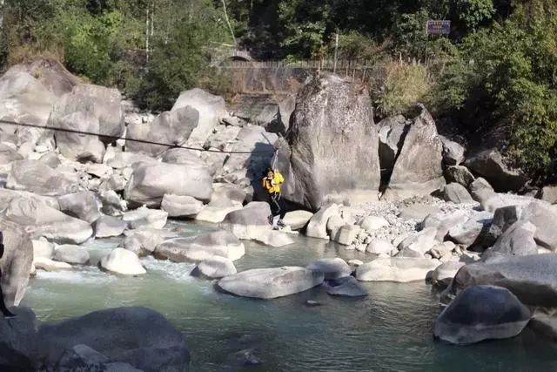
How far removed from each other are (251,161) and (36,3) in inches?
586

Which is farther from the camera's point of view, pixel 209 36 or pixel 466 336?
pixel 209 36

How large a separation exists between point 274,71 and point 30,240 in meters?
19.8

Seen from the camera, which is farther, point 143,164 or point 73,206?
point 143,164

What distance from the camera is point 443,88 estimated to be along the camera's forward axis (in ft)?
66.5

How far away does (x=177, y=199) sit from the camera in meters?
16.8

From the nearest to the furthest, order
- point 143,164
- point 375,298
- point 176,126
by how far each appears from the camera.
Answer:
1. point 375,298
2. point 143,164
3. point 176,126

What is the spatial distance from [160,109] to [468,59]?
39.4ft

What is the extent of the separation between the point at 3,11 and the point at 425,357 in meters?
25.8

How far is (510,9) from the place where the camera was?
85.5 ft

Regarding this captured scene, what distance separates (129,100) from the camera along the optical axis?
28.0m

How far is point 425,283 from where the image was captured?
488 inches

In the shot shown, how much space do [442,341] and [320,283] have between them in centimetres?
298

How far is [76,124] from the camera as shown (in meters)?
21.0

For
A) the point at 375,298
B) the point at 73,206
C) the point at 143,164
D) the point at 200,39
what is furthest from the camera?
the point at 200,39

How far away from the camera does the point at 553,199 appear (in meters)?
16.7

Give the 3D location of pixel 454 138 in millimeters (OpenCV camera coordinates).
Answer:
(5014, -1337, 19469)

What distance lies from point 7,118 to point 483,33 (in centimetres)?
1623

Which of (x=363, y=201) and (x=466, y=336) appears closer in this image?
(x=466, y=336)

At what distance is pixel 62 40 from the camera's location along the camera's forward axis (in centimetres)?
2903

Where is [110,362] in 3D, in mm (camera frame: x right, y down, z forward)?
(-1683, 1775, 6875)

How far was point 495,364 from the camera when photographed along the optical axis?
8656 millimetres

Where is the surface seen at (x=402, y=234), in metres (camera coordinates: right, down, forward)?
(2.76, 1.09, 15.24)
